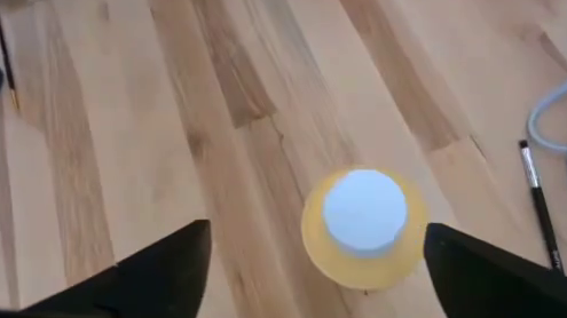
How far from the thin dark paintbrush seen at (538, 205) is the spot at (454, 204) in m? Reply in plain English.
About 0.056m, straight-line.
What depth would a depth sensor at the camera report for the spot at (229, 15) in m? Reply in plain English.
The depth is 0.369m.
How far is the thin dark paintbrush seen at (538, 205) from where the picture was taken in m? Reply in plain English.
That's 0.256m.
Quick check: how far is the spot at (370, 271) from the spot at (229, 15) in m? Reply in plain English.
roughly 0.308m
So how far away from us is the spot at (370, 271) in this picture in m? Reply in plain English.
I'd estimate 0.136m.
